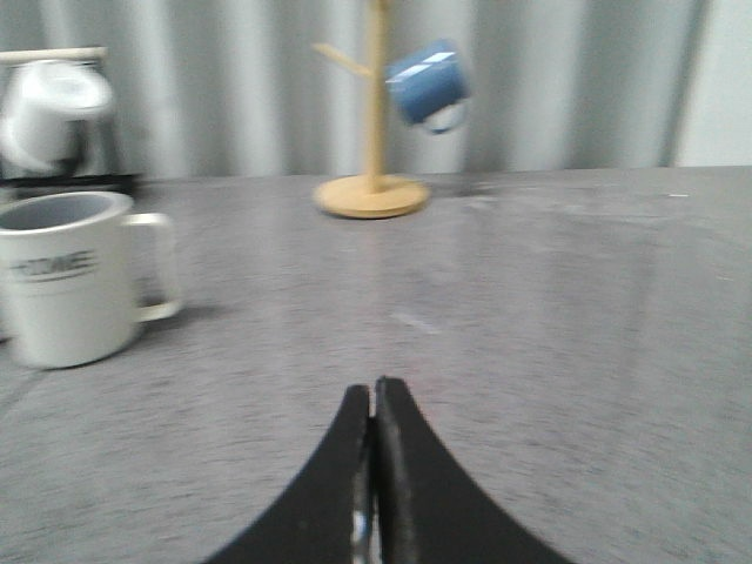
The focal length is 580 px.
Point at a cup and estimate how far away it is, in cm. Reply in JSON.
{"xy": [72, 308], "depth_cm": 36.3}
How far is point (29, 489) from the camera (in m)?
0.282
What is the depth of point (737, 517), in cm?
25.2
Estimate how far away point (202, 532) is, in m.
0.255
